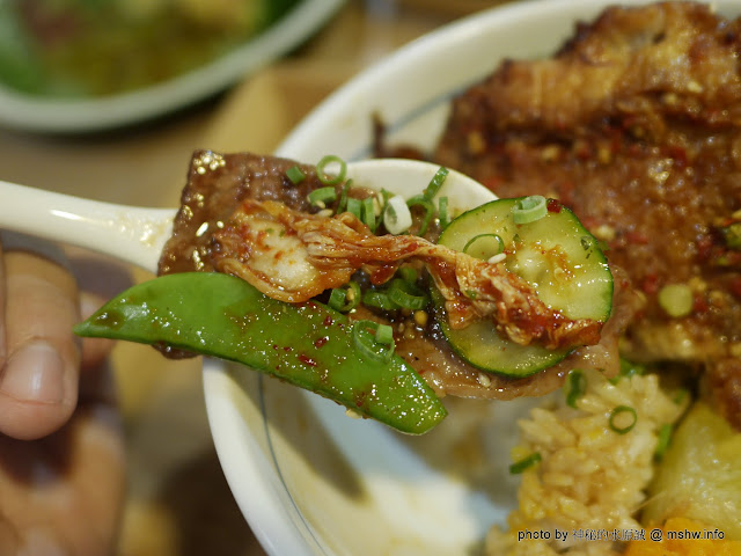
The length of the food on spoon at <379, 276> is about 0.077 m.
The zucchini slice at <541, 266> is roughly 0.030 m across.
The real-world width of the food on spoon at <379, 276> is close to 0.036 m.
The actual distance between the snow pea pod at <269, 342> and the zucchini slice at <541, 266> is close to 0.046 m.
